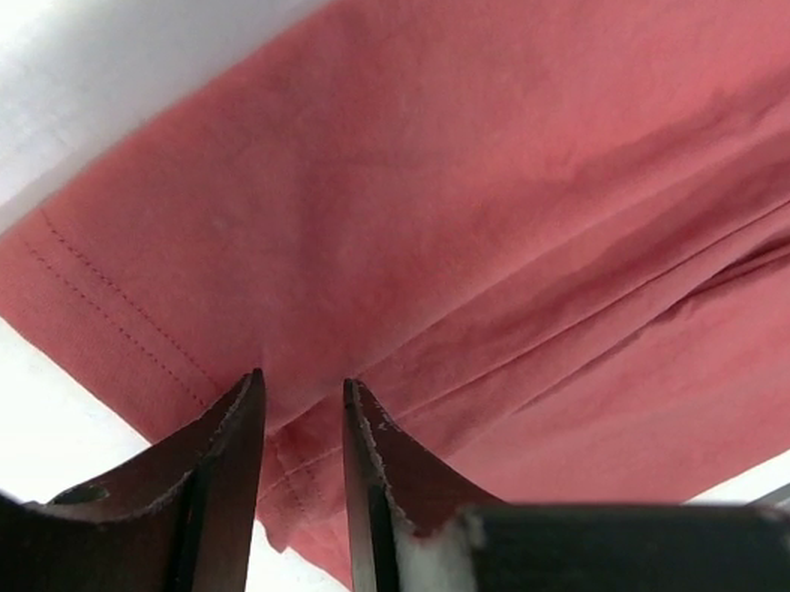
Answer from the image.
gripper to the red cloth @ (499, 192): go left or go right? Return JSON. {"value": "right"}
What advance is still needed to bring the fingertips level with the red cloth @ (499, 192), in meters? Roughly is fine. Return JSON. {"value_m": 0.04}
